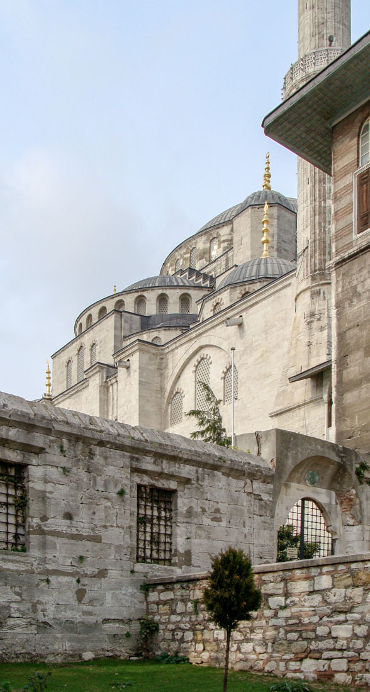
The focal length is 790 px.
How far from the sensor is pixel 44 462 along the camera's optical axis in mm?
9227

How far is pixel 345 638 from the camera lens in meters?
7.34

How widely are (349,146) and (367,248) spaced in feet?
8.13

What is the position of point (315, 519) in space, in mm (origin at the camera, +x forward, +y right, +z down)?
(13359, 2202, 2934)

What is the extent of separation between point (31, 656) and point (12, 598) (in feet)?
2.10

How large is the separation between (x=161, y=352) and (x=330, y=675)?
33.8 m

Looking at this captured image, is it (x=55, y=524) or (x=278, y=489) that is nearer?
(x=55, y=524)

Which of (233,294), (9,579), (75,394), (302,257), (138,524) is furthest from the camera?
(75,394)

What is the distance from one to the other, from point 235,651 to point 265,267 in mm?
32089

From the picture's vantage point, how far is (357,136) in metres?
16.6

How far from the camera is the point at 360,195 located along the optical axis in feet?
53.4

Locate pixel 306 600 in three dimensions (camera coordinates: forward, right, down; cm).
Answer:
(782, 120, 251)

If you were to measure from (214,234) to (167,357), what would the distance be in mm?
14625

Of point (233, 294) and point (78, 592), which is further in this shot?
point (233, 294)

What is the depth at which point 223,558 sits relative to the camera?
24.6 feet

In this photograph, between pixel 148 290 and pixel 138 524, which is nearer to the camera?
pixel 138 524

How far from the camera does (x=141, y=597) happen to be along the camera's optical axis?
391 inches

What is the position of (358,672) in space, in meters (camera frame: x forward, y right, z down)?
(7.15, 1.57, 2.94)

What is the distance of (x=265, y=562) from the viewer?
11.4 metres

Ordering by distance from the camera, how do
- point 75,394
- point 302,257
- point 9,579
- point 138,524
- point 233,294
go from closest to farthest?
point 9,579 < point 138,524 < point 302,257 < point 233,294 < point 75,394

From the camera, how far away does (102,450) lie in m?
9.84

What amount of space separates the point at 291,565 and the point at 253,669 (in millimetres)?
1136

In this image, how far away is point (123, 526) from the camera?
32.5 feet
